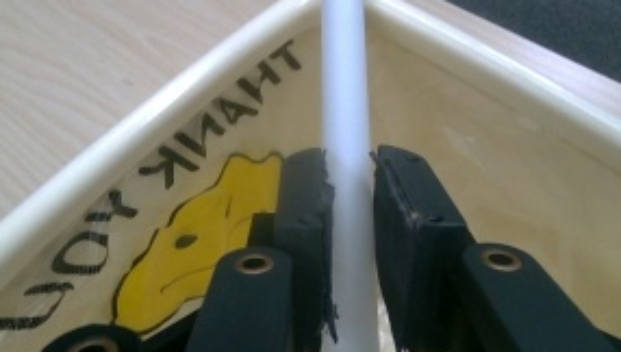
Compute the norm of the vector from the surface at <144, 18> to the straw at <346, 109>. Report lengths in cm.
29.8 cm.
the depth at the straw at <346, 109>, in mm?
106 mm.
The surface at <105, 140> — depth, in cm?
11.7 cm.
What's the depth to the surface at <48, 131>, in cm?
30.2 cm.
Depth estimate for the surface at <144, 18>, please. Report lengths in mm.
351 mm.
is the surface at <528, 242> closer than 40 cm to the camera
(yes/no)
Yes.
